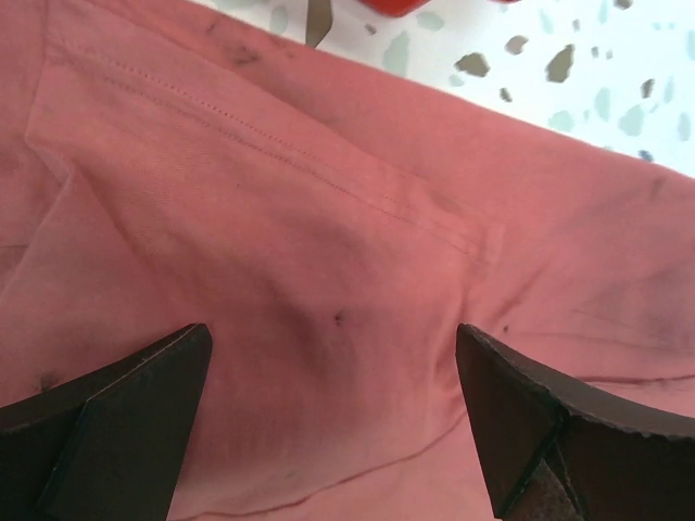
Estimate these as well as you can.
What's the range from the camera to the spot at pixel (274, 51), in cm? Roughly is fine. 15
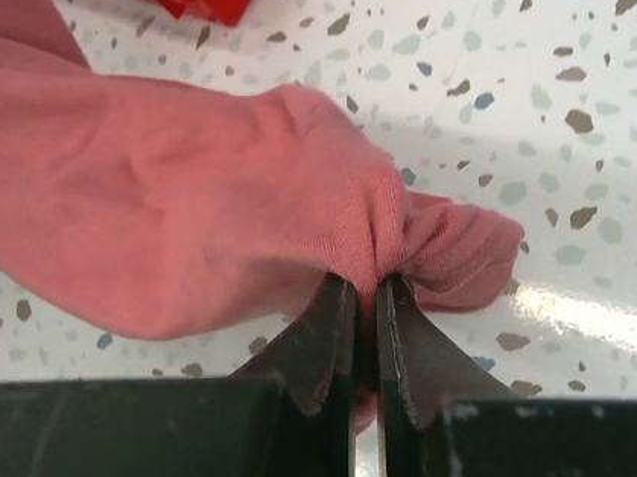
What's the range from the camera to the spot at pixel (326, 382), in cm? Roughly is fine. 8
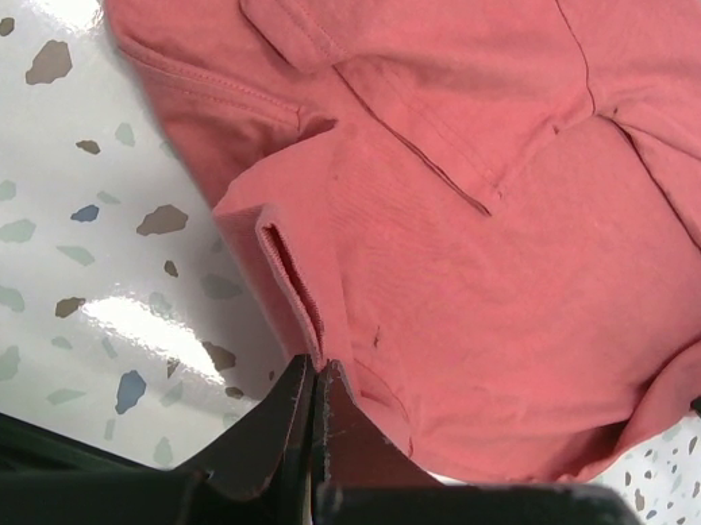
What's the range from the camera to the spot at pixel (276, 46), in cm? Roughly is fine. 23
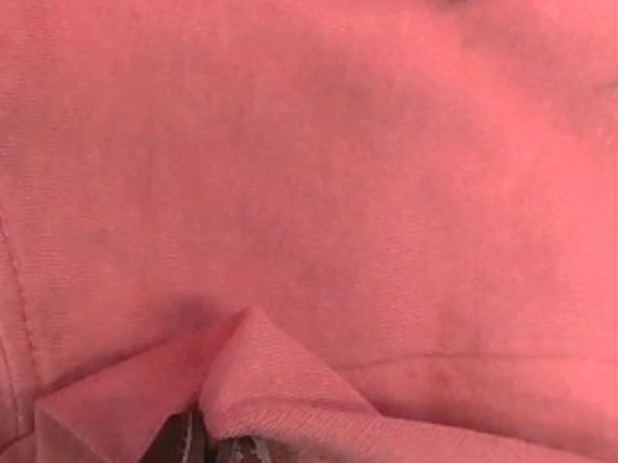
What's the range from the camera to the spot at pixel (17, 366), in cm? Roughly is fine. 15
